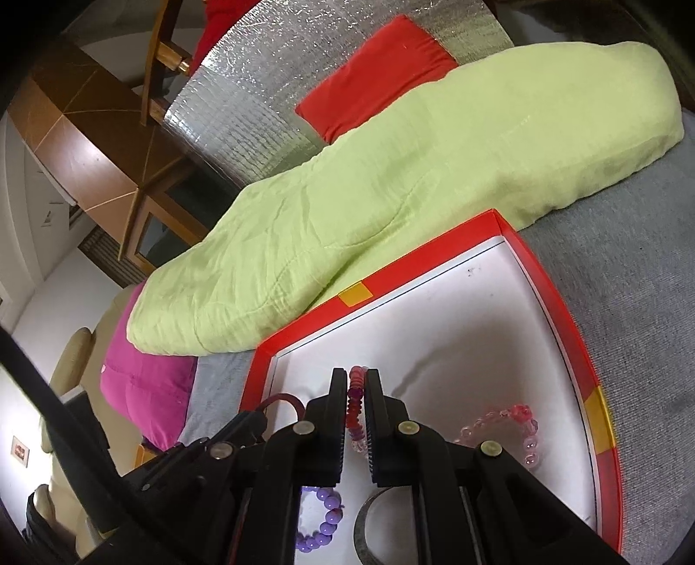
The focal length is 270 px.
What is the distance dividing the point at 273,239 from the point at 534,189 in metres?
0.241

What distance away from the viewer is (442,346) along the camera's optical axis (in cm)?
15.6

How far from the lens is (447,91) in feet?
0.595

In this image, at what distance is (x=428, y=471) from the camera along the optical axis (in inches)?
2.24

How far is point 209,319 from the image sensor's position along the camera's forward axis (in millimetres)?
293

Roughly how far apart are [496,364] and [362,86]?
0.657 metres

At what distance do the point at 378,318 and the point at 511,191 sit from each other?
0.138 m

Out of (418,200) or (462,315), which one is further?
(418,200)

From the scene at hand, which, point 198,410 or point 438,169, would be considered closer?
point 438,169

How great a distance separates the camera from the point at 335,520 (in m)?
0.123

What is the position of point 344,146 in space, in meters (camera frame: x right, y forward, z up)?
(-0.008, 0.240, 0.164)

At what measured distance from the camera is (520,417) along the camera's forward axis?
0.323 feet

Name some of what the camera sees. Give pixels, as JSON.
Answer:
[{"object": "purple bead bracelet", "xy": [322, 517]}]

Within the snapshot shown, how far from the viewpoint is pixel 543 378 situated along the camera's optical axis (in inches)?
4.08

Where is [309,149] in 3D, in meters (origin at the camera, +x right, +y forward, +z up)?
(-0.131, 0.707, 0.478)

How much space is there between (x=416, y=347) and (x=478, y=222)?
0.093 meters

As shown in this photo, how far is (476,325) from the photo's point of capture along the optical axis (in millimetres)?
148

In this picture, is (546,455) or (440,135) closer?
(546,455)
